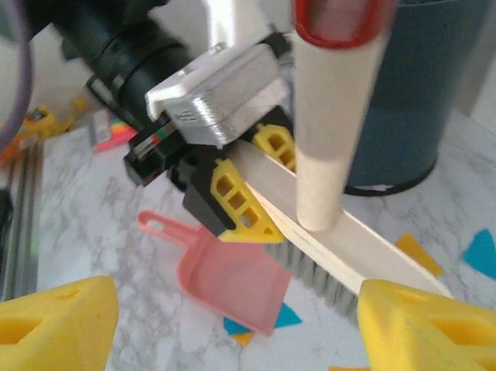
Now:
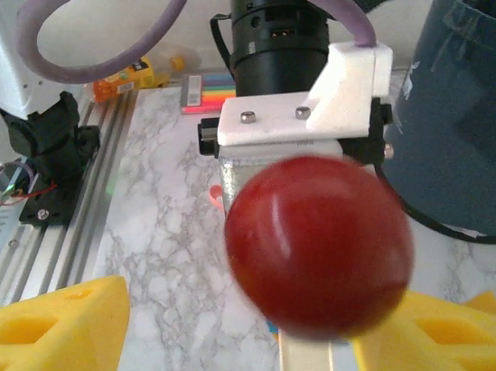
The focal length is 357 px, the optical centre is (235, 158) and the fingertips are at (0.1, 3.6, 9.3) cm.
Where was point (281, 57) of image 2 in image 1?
[151, 64]
